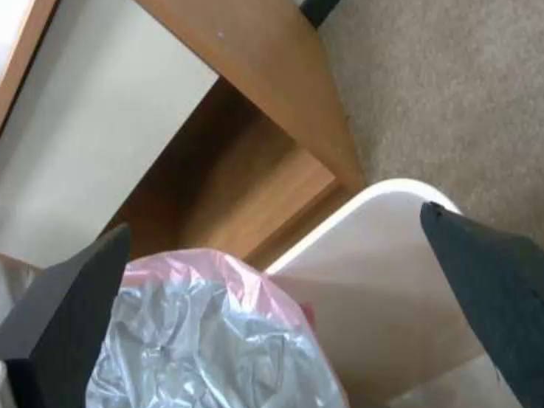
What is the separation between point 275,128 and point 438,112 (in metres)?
0.248

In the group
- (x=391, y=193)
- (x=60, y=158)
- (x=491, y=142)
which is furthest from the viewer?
(x=491, y=142)

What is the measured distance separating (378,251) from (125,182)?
316 millimetres

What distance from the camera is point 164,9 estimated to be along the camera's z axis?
0.314 meters

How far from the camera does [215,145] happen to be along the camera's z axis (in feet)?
2.385

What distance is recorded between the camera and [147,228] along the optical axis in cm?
69.3

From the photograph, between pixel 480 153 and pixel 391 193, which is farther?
pixel 480 153

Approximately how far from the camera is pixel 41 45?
11.97 inches

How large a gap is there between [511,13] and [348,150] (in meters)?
0.246

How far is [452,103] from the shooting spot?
1.655ft

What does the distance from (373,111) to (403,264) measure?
0.362m

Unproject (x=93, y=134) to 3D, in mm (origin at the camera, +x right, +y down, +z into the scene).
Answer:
(-195, -57, 378)

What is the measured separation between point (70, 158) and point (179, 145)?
430mm

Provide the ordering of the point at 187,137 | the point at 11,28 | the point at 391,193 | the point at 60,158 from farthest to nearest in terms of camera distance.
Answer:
the point at 187,137
the point at 11,28
the point at 60,158
the point at 391,193

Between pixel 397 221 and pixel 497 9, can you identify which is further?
pixel 497 9

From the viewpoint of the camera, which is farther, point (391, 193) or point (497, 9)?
point (497, 9)

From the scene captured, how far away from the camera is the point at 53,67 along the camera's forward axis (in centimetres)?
32.1

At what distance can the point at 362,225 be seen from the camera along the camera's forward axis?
0.233 metres

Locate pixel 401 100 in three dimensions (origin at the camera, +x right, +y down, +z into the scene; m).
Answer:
(0.198, -0.119, 0.560)

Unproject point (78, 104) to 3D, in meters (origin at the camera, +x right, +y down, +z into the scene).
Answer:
(-0.198, -0.077, 0.352)

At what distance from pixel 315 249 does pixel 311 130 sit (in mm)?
245

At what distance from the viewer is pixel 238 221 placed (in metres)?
0.616

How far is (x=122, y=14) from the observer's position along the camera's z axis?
12.06 inches
